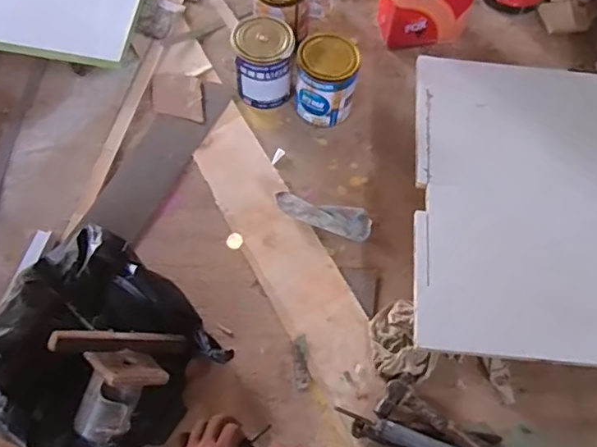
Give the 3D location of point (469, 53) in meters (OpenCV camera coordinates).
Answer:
(0.370, -0.367, 1.154)

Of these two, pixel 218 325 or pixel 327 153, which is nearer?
pixel 218 325

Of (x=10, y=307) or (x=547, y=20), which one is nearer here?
(x=10, y=307)

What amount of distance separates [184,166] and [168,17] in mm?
359

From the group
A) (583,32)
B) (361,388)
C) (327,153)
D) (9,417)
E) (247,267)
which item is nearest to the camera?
(9,417)

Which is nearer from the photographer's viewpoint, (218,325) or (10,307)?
(10,307)

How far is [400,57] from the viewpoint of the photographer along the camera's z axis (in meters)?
1.118

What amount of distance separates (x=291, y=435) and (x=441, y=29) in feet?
2.732

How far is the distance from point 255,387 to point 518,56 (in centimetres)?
88.0

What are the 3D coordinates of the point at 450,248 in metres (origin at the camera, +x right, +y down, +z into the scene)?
(0.240, 0.039, 0.834)

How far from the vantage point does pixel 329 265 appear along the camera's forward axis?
0.890 m

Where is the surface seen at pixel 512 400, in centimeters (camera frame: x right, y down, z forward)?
(32.3, 26.8, 78.6)

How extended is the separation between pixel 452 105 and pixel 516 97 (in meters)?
0.111

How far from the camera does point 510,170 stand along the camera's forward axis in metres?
0.881

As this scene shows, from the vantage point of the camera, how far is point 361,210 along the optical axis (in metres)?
0.927

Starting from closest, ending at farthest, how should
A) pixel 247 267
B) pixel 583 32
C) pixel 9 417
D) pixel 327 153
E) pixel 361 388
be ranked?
pixel 9 417, pixel 361 388, pixel 247 267, pixel 327 153, pixel 583 32

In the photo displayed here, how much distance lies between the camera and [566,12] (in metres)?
1.146

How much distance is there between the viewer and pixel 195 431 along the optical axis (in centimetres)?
70.2

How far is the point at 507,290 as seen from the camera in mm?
801

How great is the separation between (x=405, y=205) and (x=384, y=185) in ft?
0.176

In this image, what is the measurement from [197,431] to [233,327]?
18.7 centimetres

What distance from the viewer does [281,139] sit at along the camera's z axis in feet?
3.299

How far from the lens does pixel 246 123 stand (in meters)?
1.020
